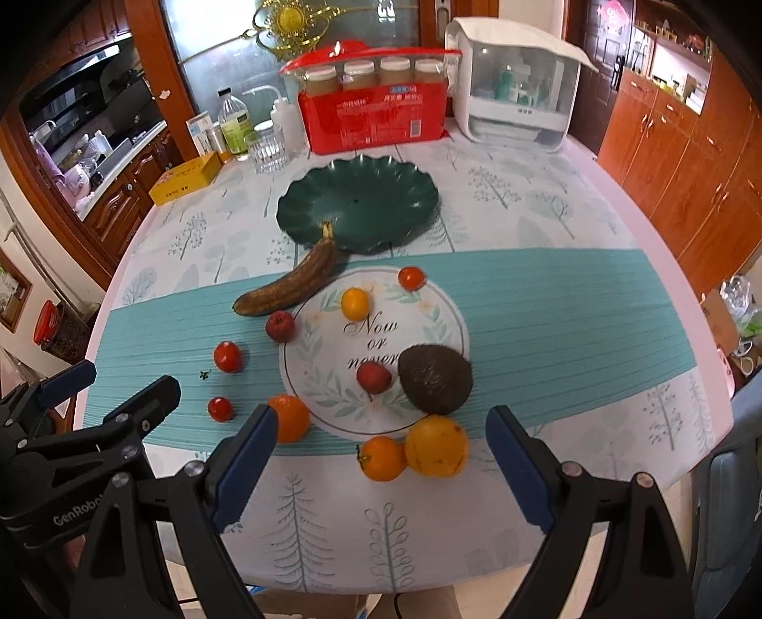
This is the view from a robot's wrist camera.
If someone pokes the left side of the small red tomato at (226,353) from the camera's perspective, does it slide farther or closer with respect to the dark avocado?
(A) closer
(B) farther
(A)
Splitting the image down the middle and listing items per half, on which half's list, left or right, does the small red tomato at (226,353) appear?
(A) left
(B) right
(A)
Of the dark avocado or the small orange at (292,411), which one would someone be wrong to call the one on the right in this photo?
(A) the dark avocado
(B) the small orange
(B)
